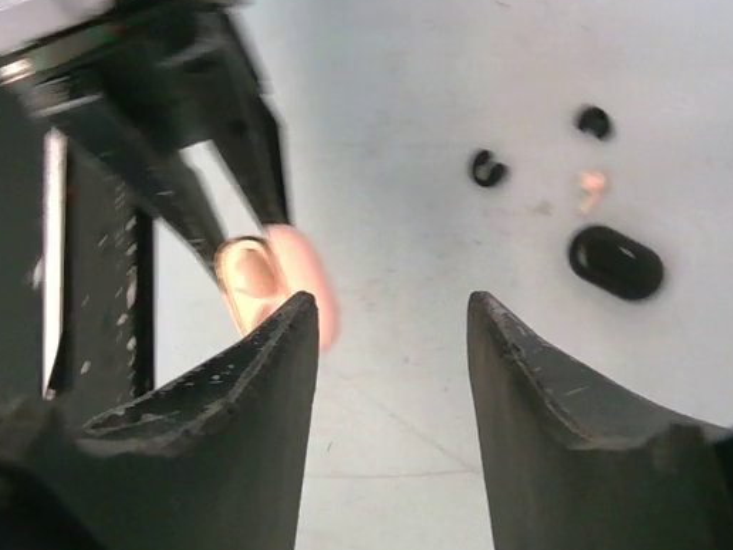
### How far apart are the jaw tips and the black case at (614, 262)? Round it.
11 in in a straight line.

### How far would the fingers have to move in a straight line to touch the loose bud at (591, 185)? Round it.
That's about 12 in.

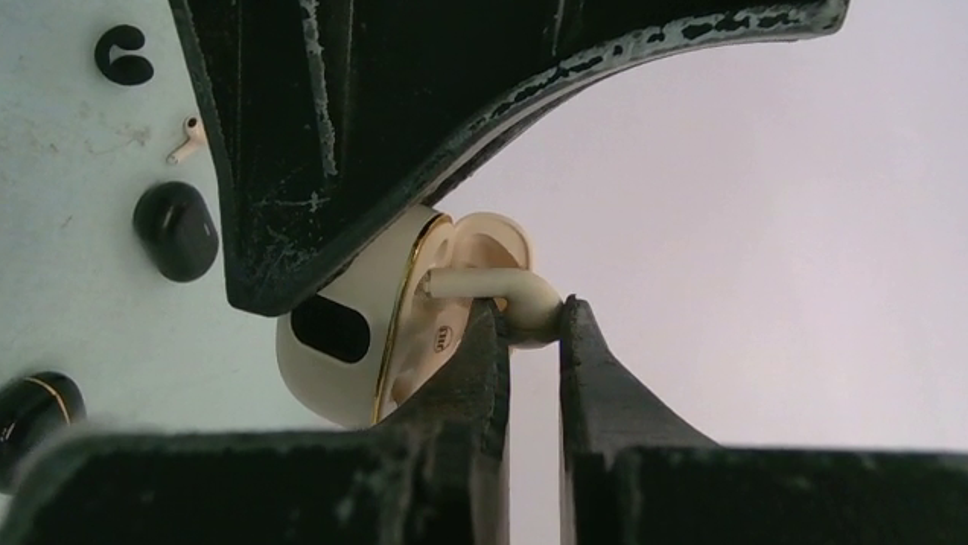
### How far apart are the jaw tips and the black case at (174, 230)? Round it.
11 in in a straight line.

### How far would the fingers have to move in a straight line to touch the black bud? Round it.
That's about 10 in.

